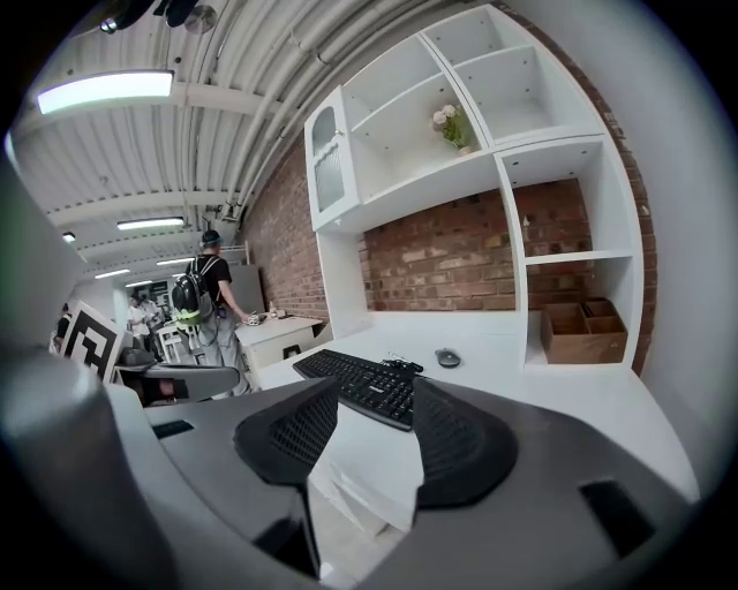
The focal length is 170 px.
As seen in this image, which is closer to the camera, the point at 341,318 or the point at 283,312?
the point at 341,318

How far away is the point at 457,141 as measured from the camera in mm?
442

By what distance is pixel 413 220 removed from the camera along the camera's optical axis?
2.511ft

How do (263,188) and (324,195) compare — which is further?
(263,188)

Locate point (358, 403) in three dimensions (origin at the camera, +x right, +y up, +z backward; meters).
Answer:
(-0.026, -0.226, -0.317)

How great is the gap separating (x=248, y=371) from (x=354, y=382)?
76.02 inches

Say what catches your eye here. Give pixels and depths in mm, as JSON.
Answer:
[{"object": "mouse", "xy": [449, 360], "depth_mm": 416}, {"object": "keyboard", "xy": [362, 379], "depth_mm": 398}]

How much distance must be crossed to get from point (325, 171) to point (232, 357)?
6.001 feet

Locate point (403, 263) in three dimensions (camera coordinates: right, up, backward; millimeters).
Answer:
(158, 146, -841)

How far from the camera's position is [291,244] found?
161.0cm

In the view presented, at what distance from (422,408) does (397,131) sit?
2.772 ft

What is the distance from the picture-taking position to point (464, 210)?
611 millimetres

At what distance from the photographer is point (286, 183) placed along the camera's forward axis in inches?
60.30

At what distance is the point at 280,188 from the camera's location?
163.2cm

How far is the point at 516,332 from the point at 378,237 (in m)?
0.759

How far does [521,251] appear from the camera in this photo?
0.294 metres

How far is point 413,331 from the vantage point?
2.466ft

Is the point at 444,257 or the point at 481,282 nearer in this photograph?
the point at 481,282
